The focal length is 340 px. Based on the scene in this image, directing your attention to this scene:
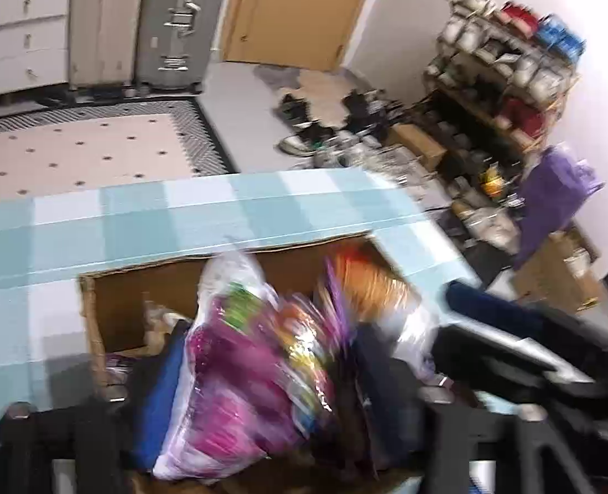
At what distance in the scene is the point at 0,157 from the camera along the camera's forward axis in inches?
33.83

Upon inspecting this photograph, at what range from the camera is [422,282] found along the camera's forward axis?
409 millimetres

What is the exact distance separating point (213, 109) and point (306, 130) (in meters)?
0.461

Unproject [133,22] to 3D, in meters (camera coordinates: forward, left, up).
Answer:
(1.069, 0.695, 0.948)

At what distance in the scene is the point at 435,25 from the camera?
5.296 ft

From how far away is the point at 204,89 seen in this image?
1.556 m

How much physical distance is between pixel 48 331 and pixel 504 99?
171.4cm

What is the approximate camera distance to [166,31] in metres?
1.165

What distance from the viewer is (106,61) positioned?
44.81 inches

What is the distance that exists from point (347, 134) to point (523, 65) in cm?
90.2

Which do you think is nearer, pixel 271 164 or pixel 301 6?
pixel 271 164

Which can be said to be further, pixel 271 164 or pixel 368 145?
pixel 368 145

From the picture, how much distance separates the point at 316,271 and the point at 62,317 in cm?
21.7

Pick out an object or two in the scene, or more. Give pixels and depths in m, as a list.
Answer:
- purple bag (239, 391): 0.105 m
- open box (118, 302): 0.177 m

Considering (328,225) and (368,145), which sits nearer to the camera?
(328,225)

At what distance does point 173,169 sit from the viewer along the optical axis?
1126 mm

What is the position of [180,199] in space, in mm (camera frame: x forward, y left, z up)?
(365, 139, 54)

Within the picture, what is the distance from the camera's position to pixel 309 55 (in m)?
2.105
